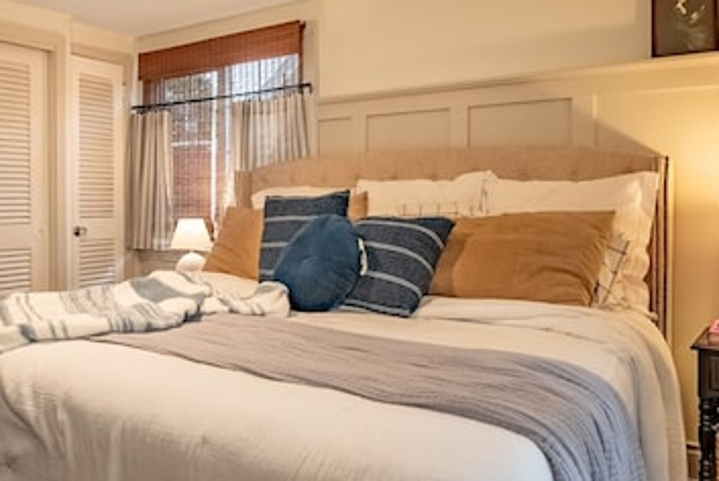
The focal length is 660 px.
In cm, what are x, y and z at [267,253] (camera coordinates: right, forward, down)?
(-41, 283, 6)

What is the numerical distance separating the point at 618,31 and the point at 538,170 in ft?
2.30

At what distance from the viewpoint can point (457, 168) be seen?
315 cm

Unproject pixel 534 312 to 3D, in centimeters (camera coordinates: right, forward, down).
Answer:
(55, 224, 23)

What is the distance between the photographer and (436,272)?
8.54ft

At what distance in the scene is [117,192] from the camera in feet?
14.4

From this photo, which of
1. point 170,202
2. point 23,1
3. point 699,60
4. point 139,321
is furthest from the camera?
point 170,202

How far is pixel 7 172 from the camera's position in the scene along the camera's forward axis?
143 inches

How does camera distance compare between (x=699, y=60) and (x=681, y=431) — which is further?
(x=699, y=60)

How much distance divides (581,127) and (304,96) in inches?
59.8

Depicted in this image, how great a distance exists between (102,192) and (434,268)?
2.71 m

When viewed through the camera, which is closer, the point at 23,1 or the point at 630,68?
the point at 630,68

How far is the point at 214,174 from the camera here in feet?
13.5

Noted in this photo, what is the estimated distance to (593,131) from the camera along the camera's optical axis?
2.99 metres

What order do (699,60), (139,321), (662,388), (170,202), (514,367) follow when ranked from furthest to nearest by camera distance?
(170,202), (699,60), (662,388), (139,321), (514,367)

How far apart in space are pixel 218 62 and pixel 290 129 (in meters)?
0.73

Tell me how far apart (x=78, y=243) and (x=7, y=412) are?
9.25 feet

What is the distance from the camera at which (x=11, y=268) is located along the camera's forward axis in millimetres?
3689

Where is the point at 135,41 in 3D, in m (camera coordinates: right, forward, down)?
(-1.61, 4.47, -1.42)

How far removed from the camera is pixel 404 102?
11.2 ft

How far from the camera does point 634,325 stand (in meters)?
2.38

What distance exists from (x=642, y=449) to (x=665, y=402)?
0.84ft

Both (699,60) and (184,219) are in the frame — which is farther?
(184,219)
